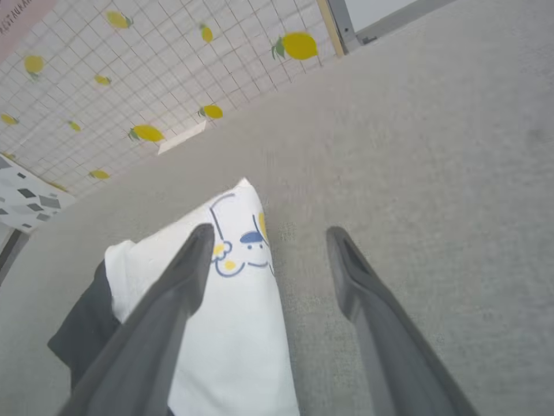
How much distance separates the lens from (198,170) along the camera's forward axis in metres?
0.341

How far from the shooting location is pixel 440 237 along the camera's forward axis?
6.79 inches

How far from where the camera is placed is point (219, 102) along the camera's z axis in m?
0.852

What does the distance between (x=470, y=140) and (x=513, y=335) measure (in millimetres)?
125

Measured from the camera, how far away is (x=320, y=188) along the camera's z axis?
0.765 ft

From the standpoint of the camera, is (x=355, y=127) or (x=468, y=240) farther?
(x=355, y=127)

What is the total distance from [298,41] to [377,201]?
0.663 meters

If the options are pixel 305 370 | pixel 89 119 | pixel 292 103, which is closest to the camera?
pixel 305 370

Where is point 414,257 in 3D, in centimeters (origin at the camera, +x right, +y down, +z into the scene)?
(8.1, 2.9, 17.3)

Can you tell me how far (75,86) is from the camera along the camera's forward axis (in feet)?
2.589

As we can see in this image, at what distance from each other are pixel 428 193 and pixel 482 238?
41mm

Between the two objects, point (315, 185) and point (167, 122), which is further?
point (167, 122)

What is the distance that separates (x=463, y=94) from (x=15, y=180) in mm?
1491

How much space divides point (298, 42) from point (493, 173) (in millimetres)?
679

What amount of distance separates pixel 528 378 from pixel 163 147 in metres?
1.004

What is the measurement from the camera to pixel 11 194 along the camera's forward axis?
3.737 ft

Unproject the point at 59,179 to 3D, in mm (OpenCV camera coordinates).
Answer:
(-891, -114, 1091)

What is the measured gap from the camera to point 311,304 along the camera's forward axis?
18.4cm

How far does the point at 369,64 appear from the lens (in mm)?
302

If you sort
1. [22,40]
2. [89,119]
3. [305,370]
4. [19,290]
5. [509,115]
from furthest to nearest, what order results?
[89,119], [22,40], [19,290], [509,115], [305,370]

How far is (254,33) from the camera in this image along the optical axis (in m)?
0.703

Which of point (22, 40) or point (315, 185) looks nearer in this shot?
point (315, 185)

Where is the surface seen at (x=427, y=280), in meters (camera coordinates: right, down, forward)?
(0.084, 0.041, 0.163)
